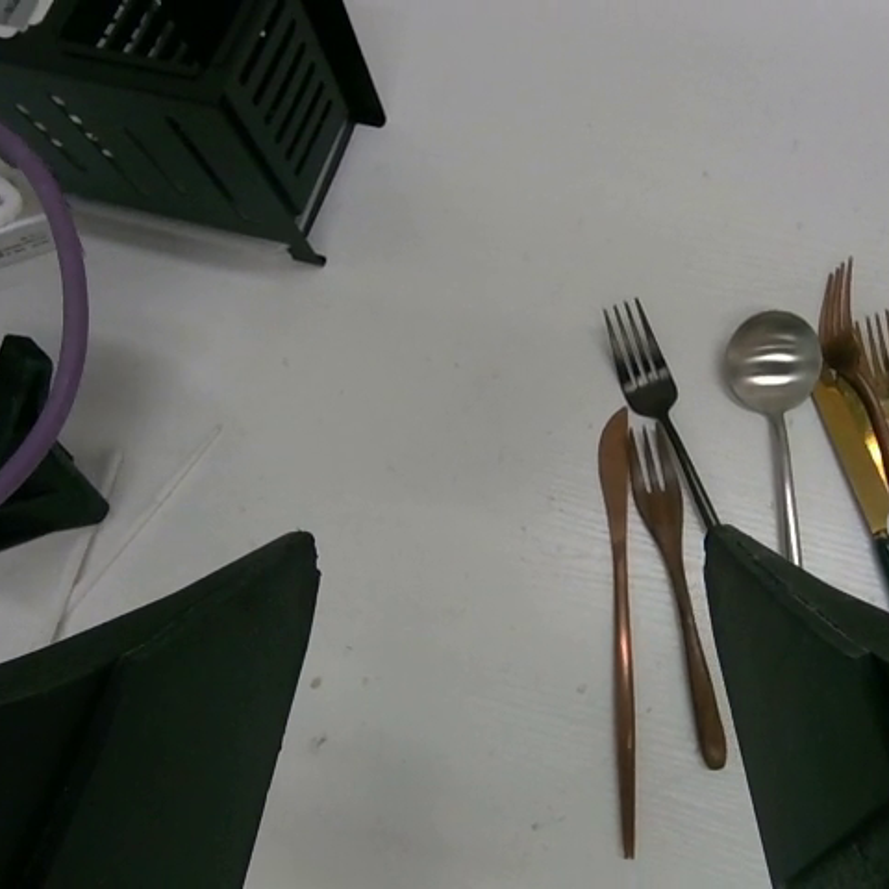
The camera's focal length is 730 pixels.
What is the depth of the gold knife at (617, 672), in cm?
34.8
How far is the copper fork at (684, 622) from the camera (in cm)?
34.5
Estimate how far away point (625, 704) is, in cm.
34.1
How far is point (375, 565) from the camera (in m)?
0.371
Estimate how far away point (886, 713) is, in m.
0.072
